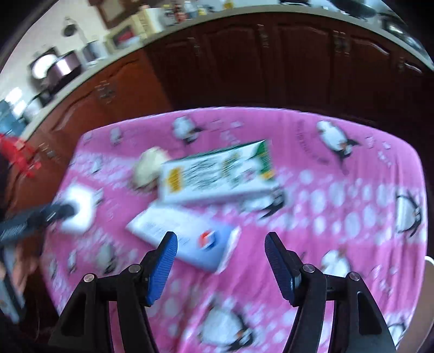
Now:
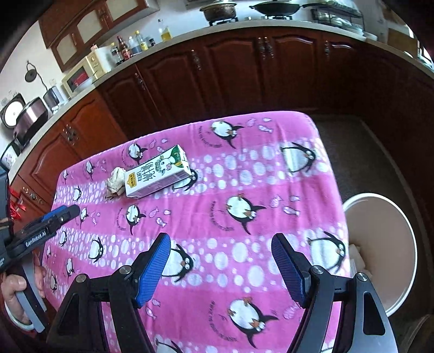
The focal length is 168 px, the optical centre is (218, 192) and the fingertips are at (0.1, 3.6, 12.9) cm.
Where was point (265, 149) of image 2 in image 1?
[381, 190]
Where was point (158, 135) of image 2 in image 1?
[225, 114]
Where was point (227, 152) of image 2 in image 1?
[334, 176]
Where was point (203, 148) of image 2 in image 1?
[300, 156]
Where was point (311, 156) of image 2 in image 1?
[418, 217]
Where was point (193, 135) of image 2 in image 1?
[288, 130]
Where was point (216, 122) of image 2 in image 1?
[324, 122]
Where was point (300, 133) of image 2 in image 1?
[415, 180]
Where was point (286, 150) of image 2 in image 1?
[400, 200]
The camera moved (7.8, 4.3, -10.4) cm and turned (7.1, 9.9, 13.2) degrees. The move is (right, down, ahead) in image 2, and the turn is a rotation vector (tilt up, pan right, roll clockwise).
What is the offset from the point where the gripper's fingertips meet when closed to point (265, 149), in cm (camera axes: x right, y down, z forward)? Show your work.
In image 1: (381, 190)
Lens distortion: too large to triangulate
Depth by eye ≈ 25.2 cm
Right of the camera ≈ 7.5 cm
Down from the camera ≈ -6.9 cm
From the fingertips = (right, down, depth) − fingertips = (7.5, -6.9, 25.2) − (0.1, 3.6, 12.9) = (7.4, -10.5, 12.3) cm
Between the fingers? no
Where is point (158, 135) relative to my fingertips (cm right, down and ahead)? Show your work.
In image 1: (225, 114)
Lens distortion: too large to triangulate
Depth by eye ≈ 31.0 cm
Right of the camera ≈ -12.1 cm
Down from the camera ≈ -11.5 cm
From the fingertips = (right, down, depth) − fingertips = (-12.1, -11.5, 31.0) − (0.1, 3.6, 12.9) = (-12.2, -15.1, 18.1) cm
Between the fingers? no
